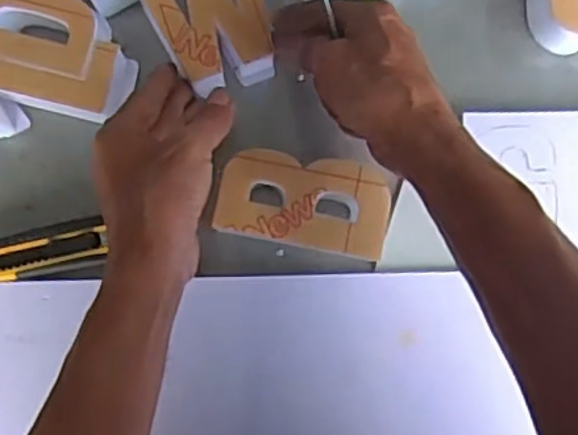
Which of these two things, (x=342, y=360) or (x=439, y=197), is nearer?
(x=439, y=197)

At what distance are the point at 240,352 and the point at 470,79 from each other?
25.7 cm

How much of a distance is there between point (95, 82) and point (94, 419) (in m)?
0.226

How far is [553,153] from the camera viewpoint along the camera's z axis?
0.528m

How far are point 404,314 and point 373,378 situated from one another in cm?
4.8

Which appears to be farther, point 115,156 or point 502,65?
point 502,65

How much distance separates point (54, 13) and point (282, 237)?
8.23 inches

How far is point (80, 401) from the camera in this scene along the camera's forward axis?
0.359m

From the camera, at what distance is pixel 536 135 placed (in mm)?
528

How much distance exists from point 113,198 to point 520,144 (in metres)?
0.281

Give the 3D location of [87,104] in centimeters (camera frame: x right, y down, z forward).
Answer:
(-13.1, -7.3, 48.4)

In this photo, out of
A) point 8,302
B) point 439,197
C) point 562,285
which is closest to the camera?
point 562,285

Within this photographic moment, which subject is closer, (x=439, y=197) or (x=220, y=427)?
(x=439, y=197)

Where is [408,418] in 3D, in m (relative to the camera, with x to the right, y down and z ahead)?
(0.079, 0.133, 0.517)

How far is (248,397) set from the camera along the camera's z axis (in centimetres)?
51.9

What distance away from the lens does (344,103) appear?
1.393 feet

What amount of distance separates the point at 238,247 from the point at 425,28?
216 mm

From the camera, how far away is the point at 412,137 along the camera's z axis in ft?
1.319

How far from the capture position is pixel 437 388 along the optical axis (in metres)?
0.514

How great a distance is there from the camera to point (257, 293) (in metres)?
0.524

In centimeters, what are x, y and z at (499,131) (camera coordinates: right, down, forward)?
(14.3, -5.9, 52.5)

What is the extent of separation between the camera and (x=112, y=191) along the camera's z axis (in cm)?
41.4

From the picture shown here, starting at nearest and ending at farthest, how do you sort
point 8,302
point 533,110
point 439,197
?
1. point 439,197
2. point 8,302
3. point 533,110
